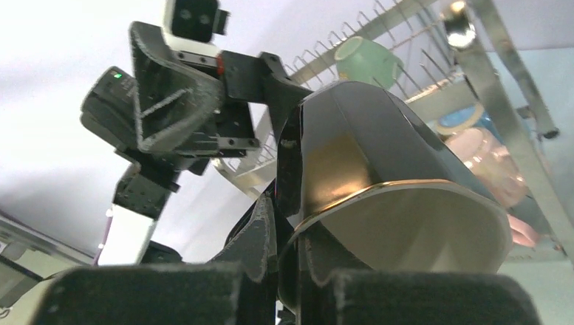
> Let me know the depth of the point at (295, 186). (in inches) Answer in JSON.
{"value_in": 4.7}
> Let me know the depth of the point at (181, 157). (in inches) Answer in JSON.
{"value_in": 13.2}
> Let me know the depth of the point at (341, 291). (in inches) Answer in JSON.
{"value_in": 1.3}
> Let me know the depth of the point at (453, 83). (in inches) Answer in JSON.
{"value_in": 10.8}
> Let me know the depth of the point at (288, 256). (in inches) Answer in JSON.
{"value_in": 3.8}
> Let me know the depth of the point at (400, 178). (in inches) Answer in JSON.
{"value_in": 4.0}
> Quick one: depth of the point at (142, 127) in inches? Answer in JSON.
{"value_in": 8.7}
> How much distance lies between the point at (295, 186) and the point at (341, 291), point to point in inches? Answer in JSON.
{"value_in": 3.4}
